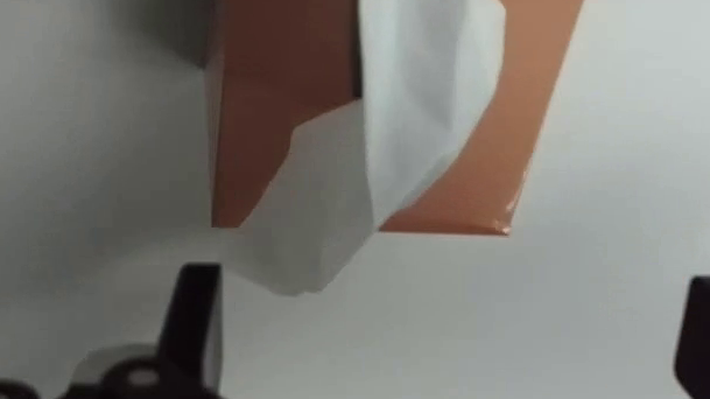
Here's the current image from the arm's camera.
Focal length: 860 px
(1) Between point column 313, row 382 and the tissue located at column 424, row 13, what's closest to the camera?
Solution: tissue located at column 424, row 13
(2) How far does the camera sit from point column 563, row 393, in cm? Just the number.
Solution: 61
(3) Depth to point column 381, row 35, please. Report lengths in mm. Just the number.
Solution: 174
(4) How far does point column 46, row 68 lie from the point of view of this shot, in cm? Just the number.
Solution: 39
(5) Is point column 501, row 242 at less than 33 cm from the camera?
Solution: no
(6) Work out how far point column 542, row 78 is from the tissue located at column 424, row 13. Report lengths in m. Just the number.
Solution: 0.13
